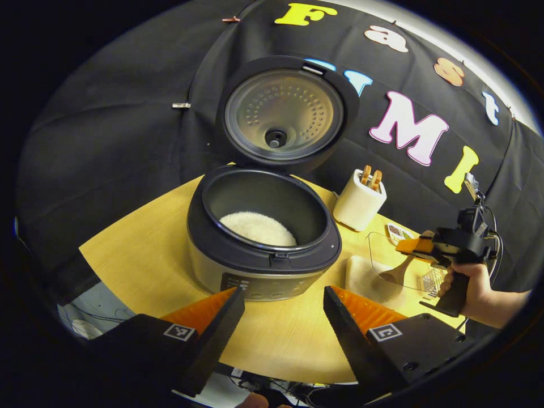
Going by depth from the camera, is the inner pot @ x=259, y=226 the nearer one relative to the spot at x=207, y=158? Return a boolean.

True

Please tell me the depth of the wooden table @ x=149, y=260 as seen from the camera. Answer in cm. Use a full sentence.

The wooden table @ x=149, y=260 has a depth from the camera of 26.3 centimeters.

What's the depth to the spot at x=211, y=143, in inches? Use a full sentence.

The distance between the lens and the spot at x=211, y=143 is 32.0 inches.

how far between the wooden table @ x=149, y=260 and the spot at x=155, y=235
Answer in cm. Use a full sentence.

Between the wooden table @ x=149, y=260 and the spot at x=155, y=235, the distance is 7.2 centimeters.

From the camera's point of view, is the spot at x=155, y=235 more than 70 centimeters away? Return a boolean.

False

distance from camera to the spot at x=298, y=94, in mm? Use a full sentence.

The camera sees the spot at x=298, y=94 at a depth of 241 millimeters.

